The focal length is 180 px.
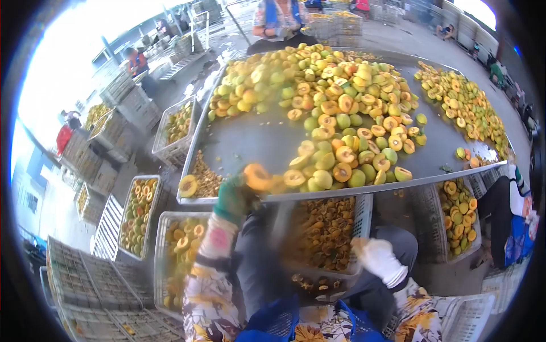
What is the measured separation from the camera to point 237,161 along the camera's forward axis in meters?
0.67

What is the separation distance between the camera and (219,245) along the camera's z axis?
12.89 inches

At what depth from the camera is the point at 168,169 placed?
4.227ft

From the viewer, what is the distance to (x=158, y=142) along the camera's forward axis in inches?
44.64

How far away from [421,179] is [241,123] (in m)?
0.80

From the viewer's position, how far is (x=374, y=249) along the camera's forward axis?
0.33 m

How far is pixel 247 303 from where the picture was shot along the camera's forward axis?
42.1 cm

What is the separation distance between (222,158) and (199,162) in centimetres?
10.6

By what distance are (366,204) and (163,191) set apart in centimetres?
116.4

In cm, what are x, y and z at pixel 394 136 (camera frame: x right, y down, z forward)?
(46.1, -14.0, 57.1)

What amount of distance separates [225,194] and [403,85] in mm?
1086

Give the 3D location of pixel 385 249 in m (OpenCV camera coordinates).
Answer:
(0.252, 0.182, 0.323)

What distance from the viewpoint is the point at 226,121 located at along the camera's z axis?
80.6 centimetres

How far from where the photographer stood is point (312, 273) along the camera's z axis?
27.87 inches

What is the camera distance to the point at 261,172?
0.39 m

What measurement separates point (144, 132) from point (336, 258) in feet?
7.71

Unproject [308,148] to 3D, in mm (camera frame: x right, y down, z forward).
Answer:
(106, -81, 600)
